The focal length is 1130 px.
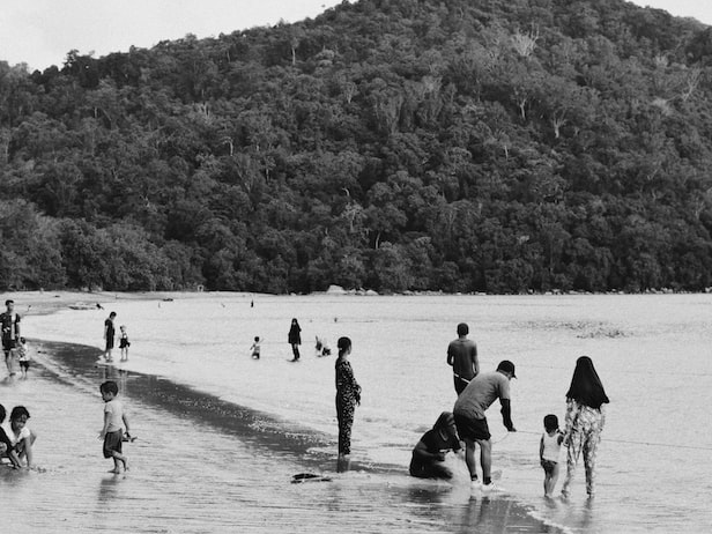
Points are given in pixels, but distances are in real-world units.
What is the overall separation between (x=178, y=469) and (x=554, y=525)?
15.3 ft

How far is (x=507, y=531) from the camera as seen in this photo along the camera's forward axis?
10.5 m

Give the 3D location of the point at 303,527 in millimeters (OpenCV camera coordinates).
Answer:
(-469, 2315, 10131)

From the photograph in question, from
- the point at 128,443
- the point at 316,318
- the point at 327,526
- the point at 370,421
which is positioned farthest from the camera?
the point at 316,318

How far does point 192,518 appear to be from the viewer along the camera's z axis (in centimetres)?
1026

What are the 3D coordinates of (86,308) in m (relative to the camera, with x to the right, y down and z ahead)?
(-18.41, 2.80, 76.83)

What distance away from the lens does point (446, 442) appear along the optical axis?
13.2m

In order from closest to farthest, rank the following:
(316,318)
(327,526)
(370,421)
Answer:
(327,526), (370,421), (316,318)

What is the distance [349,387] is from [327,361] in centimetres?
2326

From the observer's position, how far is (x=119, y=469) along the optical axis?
12.6m

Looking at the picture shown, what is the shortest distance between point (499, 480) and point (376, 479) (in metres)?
1.61

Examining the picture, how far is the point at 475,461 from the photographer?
1457 centimetres

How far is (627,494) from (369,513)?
12.9 ft

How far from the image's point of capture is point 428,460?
13121 millimetres

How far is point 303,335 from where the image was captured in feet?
174

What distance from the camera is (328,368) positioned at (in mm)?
34087

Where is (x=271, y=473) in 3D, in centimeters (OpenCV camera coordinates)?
(-100, 243, 1340)

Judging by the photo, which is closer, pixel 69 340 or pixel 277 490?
pixel 277 490

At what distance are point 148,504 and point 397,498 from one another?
2.63 metres

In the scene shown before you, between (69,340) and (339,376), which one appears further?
(69,340)

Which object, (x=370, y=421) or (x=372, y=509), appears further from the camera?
(x=370, y=421)

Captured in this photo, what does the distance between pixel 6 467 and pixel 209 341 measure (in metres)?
34.4

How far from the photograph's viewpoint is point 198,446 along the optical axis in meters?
15.6
